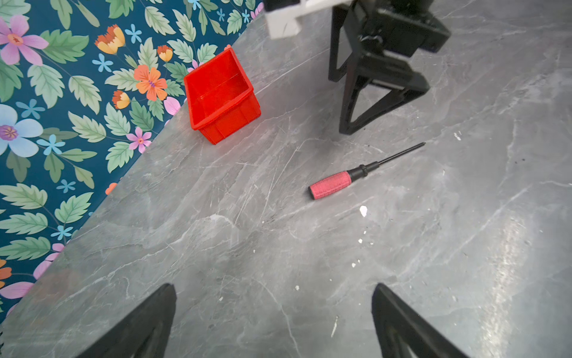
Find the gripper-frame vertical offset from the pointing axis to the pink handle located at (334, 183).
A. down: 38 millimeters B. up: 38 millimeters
A
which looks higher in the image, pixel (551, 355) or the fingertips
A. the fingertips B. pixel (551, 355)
A
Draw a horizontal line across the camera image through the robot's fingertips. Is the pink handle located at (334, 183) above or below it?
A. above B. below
A
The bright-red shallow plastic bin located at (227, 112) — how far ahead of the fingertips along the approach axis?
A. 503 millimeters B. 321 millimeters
B
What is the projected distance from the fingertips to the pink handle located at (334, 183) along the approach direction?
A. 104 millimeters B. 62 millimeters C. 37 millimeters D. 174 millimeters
D
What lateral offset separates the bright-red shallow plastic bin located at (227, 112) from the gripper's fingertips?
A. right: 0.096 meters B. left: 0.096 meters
B
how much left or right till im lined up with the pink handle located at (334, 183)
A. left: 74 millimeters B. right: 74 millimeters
B
